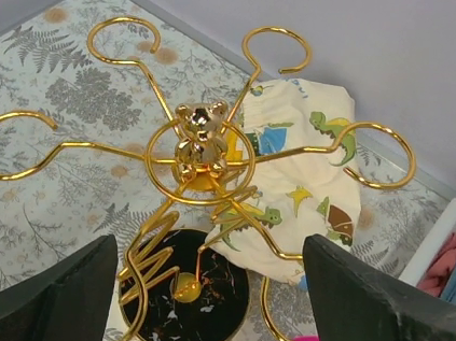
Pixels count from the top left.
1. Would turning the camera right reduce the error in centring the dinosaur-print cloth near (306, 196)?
yes
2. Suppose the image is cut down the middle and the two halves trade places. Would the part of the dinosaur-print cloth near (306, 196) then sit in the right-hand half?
no
